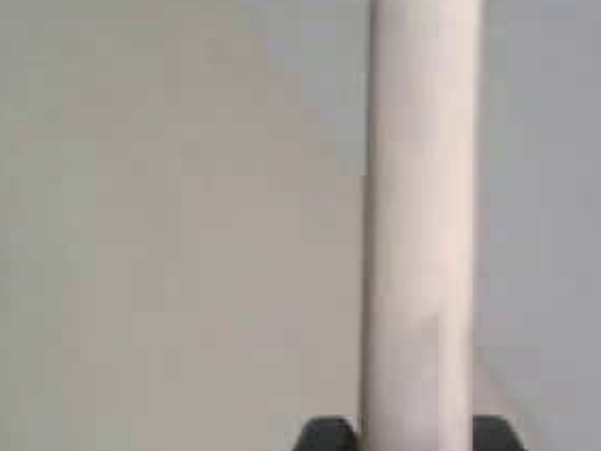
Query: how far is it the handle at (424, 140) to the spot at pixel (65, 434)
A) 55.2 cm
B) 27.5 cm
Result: B) 27.5 cm
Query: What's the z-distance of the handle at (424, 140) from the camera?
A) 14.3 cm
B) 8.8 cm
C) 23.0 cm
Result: B) 8.8 cm
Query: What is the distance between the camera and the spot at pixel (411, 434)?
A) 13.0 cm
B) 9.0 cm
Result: B) 9.0 cm
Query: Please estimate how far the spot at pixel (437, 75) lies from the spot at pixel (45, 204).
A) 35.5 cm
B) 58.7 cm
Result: A) 35.5 cm
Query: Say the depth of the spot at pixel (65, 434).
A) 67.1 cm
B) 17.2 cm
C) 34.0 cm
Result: C) 34.0 cm
